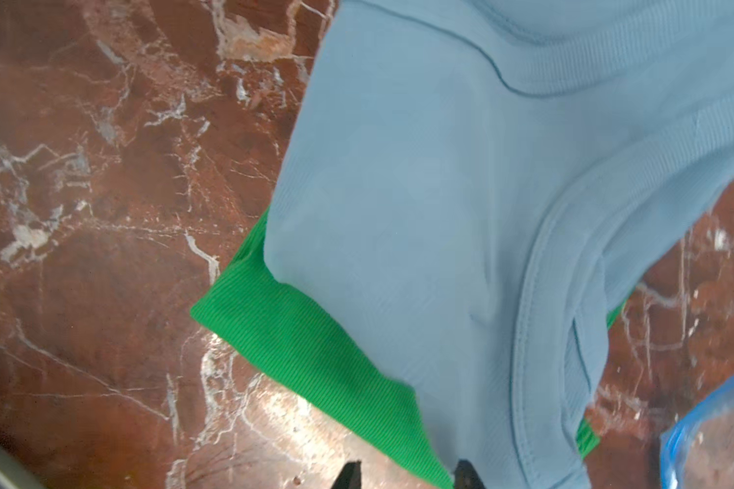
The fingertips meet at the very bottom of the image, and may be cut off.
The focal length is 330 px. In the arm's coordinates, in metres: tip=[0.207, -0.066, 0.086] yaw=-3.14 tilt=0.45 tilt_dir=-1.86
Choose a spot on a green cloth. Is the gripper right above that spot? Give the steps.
Green cloth: pixel (262, 315)
Where the gripper would land: (388, 401)
Error right in the image ≈ -0.055 m
Error up in the image ≈ 0.039 m
Image right, in the arm's axes = (cos(yaw), sin(yaw)) = (cos(-3.14), sin(-3.14)) = (-1.000, -0.002)
Image up, in the arm's axes = (-sin(yaw), cos(yaw)) = (0.002, -1.000)
Move = error right × image right + error up × image up = -0.055 × (-1.000, -0.002) + 0.039 × (0.002, -1.000) = (0.055, -0.039) m
New position = tip + move = (0.207, -0.066) + (0.055, -0.039) = (0.262, -0.105) m
Length of the move = √(0.055² + (-0.039)²) = 0.067 m
Lined up (within 0.02 m)? 0.067 ≥ 0.02, so no
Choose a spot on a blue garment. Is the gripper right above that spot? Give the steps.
Blue garment: pixel (517, 143)
Where the gripper would land: (388, 401)
Error right in the image ≈ 0.054 m
Error up in the image ≈ 0.108 m
Image right, in the arm's axes = (cos(yaw), sin(yaw)) = (cos(-3.14), sin(-3.14)) = (-1.000, -0.002)
Image up, in the arm's axes = (-sin(yaw), cos(yaw)) = (0.002, -1.000)
Move = error right × image right + error up × image up = 0.054 × (-1.000, -0.002) + 0.108 × (0.002, -1.000) = (-0.054, -0.108) m
New position = tip + move = (0.207, -0.066) + (-0.054, -0.108) = (0.153, -0.174) m
Length of the move = √((-0.054)² + (-0.108)²) = 0.121 m
Lined up (within 0.02 m)? 0.121 ≥ 0.02, so no
